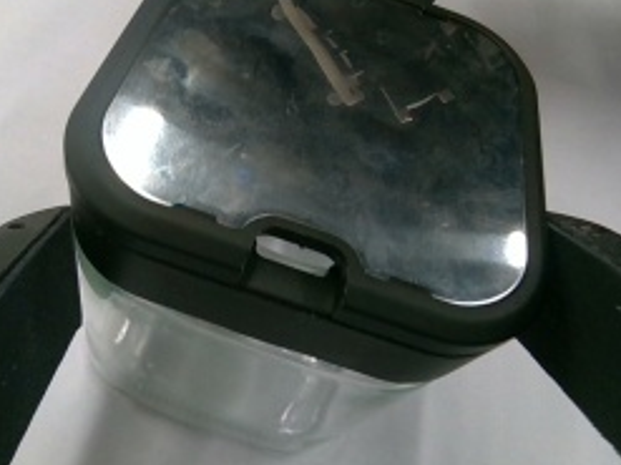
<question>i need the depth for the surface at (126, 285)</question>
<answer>0.083 m</answer>
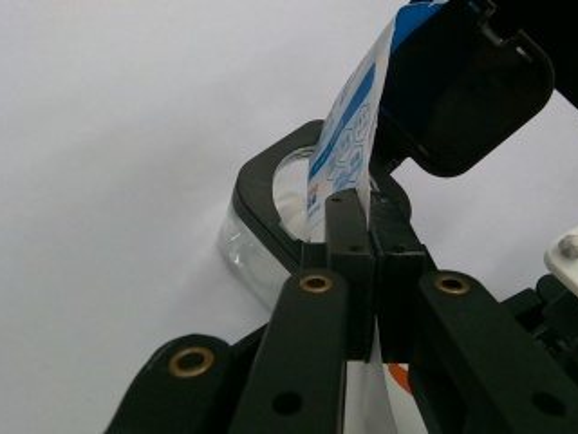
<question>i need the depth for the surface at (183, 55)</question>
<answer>0.303 m</answer>
